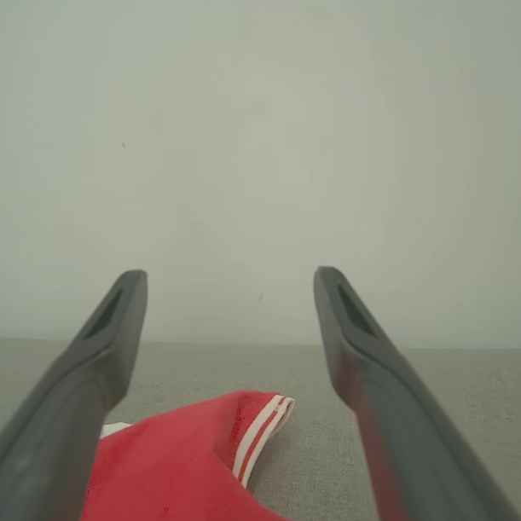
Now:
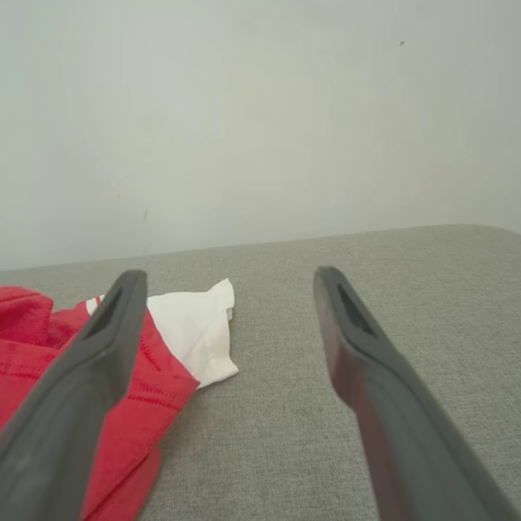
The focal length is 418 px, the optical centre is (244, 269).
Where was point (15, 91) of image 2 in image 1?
[162, 180]
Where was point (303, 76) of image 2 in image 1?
[443, 178]
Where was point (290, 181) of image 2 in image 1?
[420, 281]
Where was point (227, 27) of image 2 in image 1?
[368, 130]
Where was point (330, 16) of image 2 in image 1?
[478, 121]
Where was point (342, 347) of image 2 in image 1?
on the gripper
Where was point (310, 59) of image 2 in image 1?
[453, 161]
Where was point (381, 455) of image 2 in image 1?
on the gripper
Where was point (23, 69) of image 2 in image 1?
[171, 161]
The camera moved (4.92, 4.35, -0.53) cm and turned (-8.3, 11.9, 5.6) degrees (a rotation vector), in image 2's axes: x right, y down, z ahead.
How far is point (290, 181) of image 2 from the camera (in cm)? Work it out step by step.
Same point in image 1: (420, 281)
Lens distortion: small
Without the rotation = (420, 281) rotated by (8.3, -11.9, -5.6) degrees = (323, 209)
Shift in x = 323 - 290 = 33 px
Pixels from centre = 323 - 244 = 79 px
Depth = (focal length * move right - pixels from centre * move ahead) / shift = (418 * 4.92 - 79 * (-0.53)) / 33 = (2056.56 - (-41.87)) / 33 = 2098.43 / 33 = 63.6 cm
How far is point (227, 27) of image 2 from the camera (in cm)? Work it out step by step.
Same point in image 1: (368, 130)
Lens distortion: small
Without the rotation = (368, 130) rotated by (8.3, -11.9, -5.6) degrees = (265, 58)
Shift in x = 265 - 227 = 38 px
Pixels from centre = 265 - 244 = 21 px
Depth = (focal length * move right - pixels from centre * move ahead) / shift = (418 * 4.92 - 21 * (-0.53)) / 38 = (2056.56 - (-11.13)) / 38 = 2067.69 / 38 = 54.4 cm
